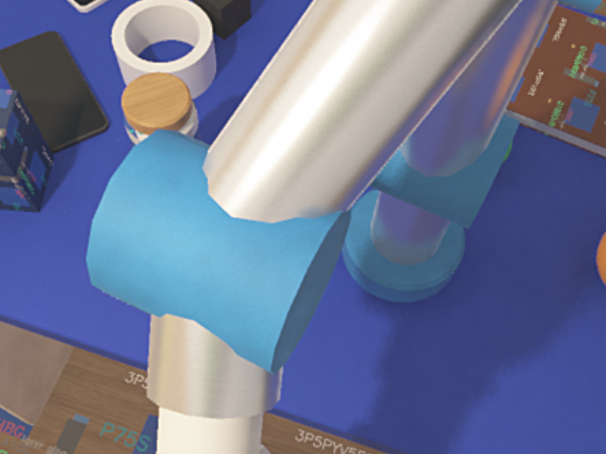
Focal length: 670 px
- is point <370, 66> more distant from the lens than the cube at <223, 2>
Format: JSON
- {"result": false}
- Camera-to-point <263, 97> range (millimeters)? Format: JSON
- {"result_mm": 273}
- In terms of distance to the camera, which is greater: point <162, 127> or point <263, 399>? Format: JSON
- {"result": "point <162, 127>"}
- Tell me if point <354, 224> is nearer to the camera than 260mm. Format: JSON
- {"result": false}
